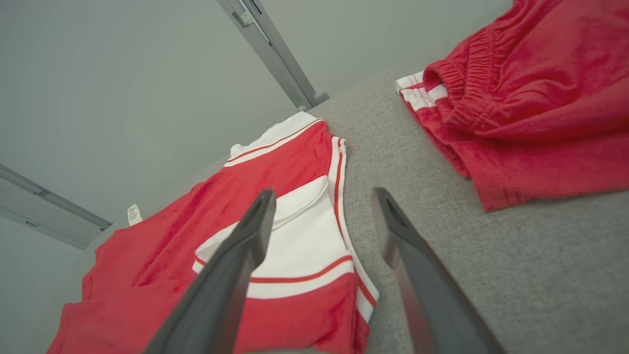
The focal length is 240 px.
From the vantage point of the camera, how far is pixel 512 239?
0.122m

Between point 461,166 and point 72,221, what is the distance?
1.239m

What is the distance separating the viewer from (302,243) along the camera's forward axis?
177mm

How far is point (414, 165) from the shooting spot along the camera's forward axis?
179 millimetres

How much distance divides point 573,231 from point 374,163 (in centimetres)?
12.4

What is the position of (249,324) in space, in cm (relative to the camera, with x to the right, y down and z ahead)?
(-4.2, 9.8, 15.8)

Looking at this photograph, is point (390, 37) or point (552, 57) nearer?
point (552, 57)

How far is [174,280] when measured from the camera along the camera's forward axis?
21.7 cm

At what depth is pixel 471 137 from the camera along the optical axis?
14.7 centimetres

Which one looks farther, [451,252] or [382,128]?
[382,128]

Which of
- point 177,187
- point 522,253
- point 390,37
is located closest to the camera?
point 522,253

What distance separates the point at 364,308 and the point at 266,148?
0.227 metres

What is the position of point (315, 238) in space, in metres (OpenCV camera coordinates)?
(0.001, 0.046, 0.174)

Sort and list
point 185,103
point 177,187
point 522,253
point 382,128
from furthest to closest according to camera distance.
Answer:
point 185,103
point 177,187
point 382,128
point 522,253

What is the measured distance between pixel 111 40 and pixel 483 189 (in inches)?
29.58

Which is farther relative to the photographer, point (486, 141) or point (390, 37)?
point (390, 37)

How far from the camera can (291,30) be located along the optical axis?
1.790 feet

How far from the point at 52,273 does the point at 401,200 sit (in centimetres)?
113.1

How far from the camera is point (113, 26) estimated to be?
51.2 centimetres

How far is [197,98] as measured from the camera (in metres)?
0.638

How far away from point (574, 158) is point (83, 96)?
35.86 inches

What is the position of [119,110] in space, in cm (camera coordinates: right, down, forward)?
(-53.0, -17.6, 64.8)

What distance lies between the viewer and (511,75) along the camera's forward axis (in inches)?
6.27
